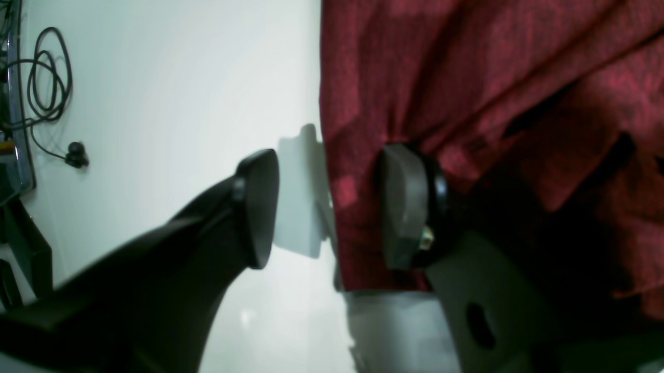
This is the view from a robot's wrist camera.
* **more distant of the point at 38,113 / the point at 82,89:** point at 38,113
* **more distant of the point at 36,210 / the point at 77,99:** point at 36,210
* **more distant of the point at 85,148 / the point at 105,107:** point at 85,148
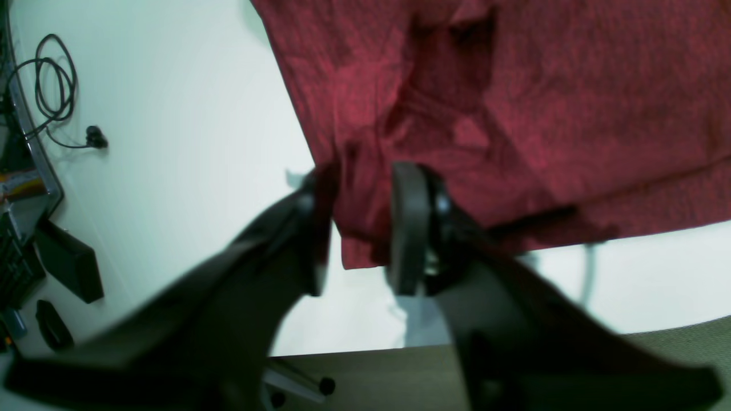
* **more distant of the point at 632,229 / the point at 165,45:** point at 165,45
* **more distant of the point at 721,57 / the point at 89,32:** point at 89,32
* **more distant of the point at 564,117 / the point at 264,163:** point at 264,163
